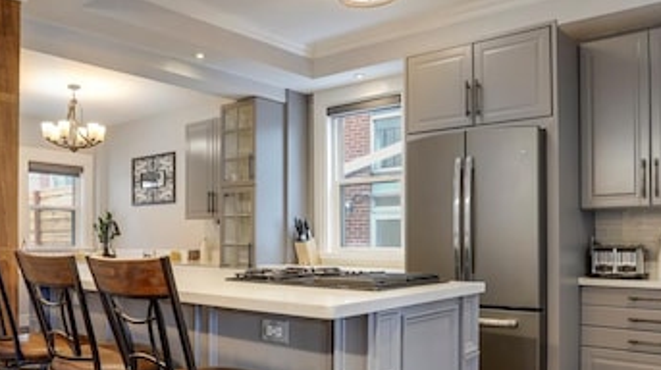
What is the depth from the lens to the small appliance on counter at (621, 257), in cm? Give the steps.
Opposite edges: (588, 259), (645, 261)
Physical size parallel to the image plane ≈ 36.7 cm
Size in the image = √((645 - 588)² + (261 - 259)²) = 57 px
Focal length ≈ 590 px
Depth = focal length · physical size / size in the image = 590 · 36.7 / 57 = 379.9 cm
